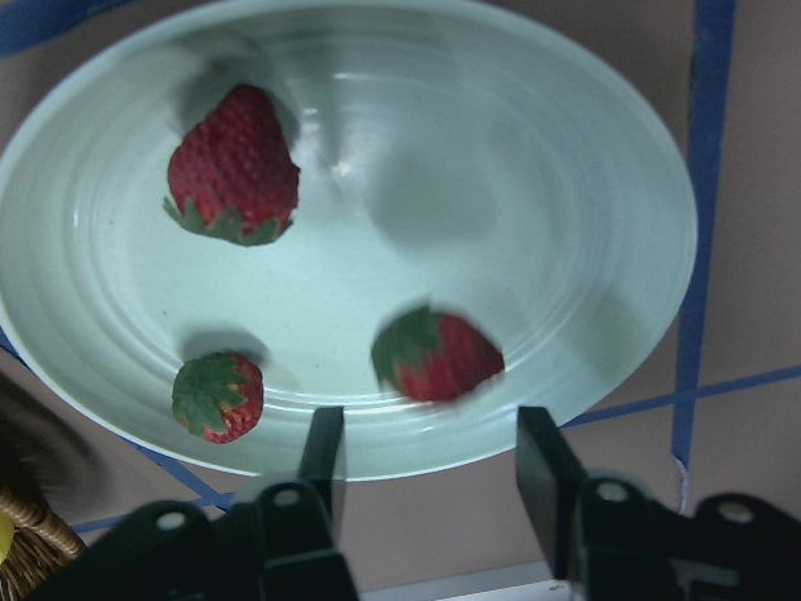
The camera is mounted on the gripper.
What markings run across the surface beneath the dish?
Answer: Blue lines cross the surface in a grid-like pattern.
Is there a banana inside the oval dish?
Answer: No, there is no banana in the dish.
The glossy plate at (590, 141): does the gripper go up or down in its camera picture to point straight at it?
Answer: up
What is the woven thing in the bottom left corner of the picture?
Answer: Part of a wicker basket
